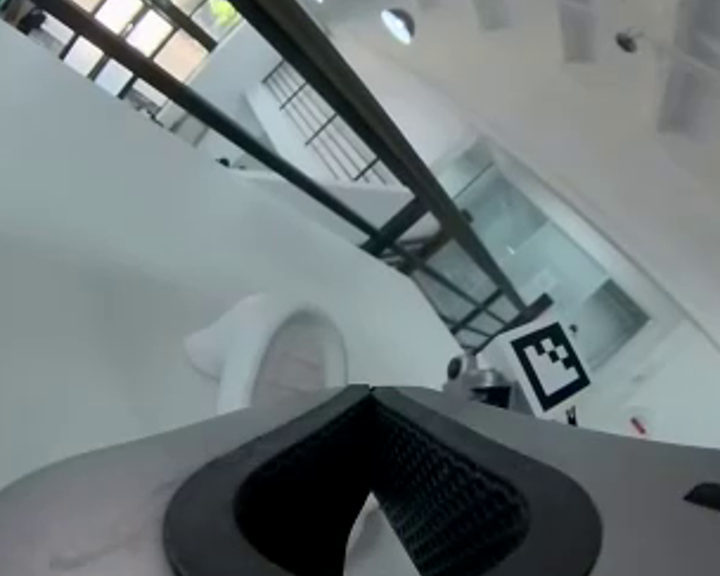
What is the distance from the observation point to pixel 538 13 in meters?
3.42

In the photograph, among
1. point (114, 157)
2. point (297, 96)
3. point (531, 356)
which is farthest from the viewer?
point (297, 96)

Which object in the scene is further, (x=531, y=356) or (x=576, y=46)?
(x=576, y=46)

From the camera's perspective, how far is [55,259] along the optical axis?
0.633ft

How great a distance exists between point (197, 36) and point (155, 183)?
7753mm

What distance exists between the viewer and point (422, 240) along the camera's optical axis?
440.1 cm

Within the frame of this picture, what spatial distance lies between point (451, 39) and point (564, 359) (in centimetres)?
630.2

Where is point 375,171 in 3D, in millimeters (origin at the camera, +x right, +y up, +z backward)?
(257, 1903, -5651)

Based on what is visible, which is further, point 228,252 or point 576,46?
point 576,46

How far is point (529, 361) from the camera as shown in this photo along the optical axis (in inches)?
9.30

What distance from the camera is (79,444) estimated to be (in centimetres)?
15.0

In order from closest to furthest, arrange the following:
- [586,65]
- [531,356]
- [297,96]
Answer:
[531,356], [586,65], [297,96]

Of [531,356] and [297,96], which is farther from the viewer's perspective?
[297,96]

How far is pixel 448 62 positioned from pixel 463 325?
4.53 m

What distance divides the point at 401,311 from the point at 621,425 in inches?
134.93

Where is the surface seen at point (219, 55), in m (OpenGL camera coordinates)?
(-2.755, 4.345, -5.631)

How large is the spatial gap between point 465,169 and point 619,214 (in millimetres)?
2844

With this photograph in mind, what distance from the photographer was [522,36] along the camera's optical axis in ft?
13.52

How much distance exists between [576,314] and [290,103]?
6.35 m

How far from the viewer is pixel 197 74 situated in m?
5.56

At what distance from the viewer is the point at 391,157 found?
853mm

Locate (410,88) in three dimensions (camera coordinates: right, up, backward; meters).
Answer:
(0.867, 3.297, -5.314)

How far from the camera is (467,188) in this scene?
6.23m
